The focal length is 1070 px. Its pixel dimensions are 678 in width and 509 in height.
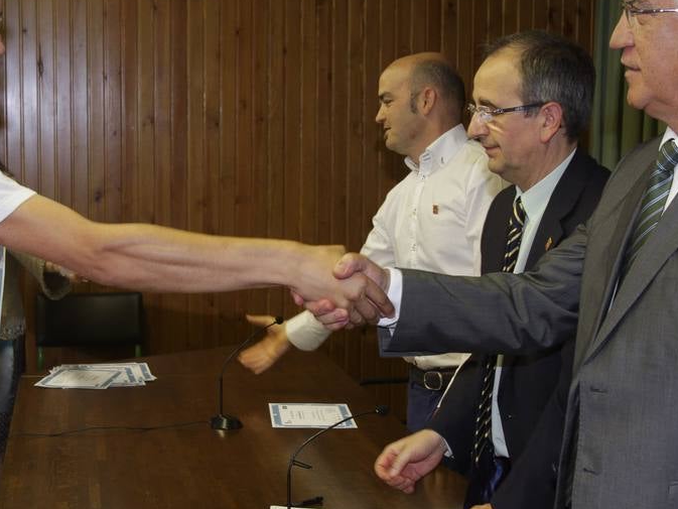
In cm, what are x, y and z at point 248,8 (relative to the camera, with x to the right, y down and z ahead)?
(-45, -123, 534)

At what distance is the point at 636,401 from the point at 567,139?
1281 mm

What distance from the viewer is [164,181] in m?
5.31

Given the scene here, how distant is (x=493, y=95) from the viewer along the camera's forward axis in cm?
268

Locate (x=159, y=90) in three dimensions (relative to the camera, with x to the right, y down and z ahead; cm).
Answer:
(-89, -82, 527)

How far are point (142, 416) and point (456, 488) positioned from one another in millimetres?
1001

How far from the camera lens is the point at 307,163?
5456 mm

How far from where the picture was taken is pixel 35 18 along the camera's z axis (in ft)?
16.7

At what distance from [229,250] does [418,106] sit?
1.98m

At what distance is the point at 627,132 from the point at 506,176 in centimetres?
273

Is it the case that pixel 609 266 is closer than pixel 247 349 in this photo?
Yes

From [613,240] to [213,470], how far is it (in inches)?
42.8

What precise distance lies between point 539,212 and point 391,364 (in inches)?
124

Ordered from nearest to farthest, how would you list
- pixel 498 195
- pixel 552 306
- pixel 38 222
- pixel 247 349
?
pixel 38 222 < pixel 552 306 < pixel 498 195 < pixel 247 349

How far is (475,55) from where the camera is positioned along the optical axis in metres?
5.52

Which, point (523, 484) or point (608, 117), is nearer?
point (523, 484)

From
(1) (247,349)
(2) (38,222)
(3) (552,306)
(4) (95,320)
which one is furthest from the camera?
(4) (95,320)

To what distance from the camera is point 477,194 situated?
3520 millimetres

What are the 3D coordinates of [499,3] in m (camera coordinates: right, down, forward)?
(0.82, -1.29, 5.58)

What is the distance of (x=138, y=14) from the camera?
523 centimetres

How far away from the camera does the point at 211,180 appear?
5.35m

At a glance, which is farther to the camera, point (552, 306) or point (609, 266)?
point (552, 306)

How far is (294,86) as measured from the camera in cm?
541
